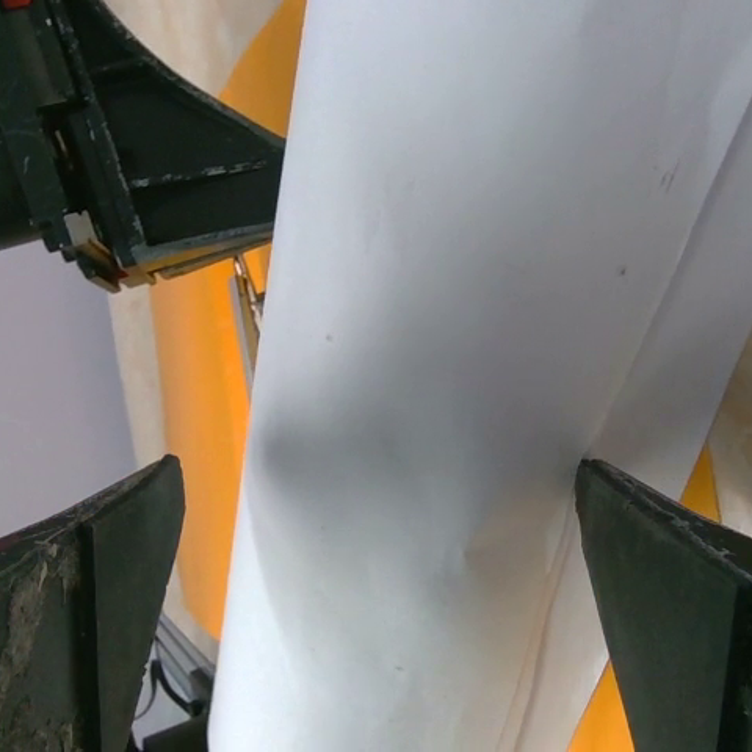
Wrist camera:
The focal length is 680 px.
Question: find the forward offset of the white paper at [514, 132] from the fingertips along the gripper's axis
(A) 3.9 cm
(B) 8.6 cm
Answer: (A) 3.9 cm

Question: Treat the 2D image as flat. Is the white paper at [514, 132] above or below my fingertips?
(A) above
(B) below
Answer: (A) above

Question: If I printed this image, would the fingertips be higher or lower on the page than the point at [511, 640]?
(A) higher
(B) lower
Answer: (A) higher

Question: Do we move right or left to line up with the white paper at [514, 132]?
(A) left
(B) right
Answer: (B) right

